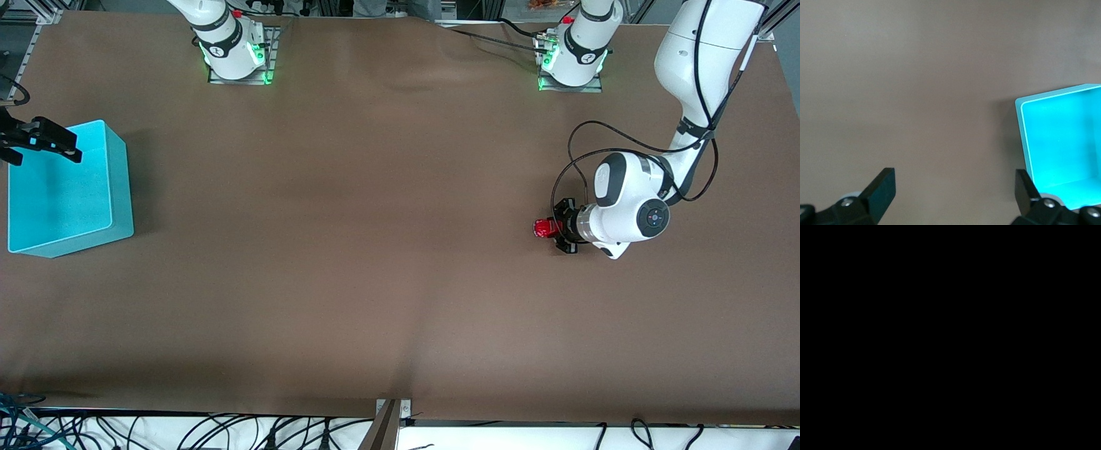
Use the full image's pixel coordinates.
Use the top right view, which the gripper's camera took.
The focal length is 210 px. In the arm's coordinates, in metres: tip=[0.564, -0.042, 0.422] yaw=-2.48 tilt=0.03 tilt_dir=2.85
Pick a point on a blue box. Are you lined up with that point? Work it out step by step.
Blue box: pixel (1070, 91)
Where the gripper would land: (962, 99)
Offset right in the picture ≈ 0.269 m
Offset up in the picture ≈ 0.024 m
Picture right, in the arm's axes = (cos(yaw), sin(yaw)) = (cos(-2.48), sin(-2.48)) = (-0.789, -0.614)
Picture up, in the arm's axes = (-sin(yaw), cos(yaw)) = (0.614, -0.789)
Move = offset right × picture right + offset up × picture up = 0.269 × (-0.789, -0.614) + 0.024 × (0.614, -0.789) = (-0.198, -0.184) m
New position = tip + move = (0.564, -0.042) + (-0.198, -0.184) = (0.366, -0.226) m
Length of the move = √((-0.198)² + (-0.184)²) = 0.270 m
Lined up (within 0.02 m)? 0.270 ≥ 0.02, so no
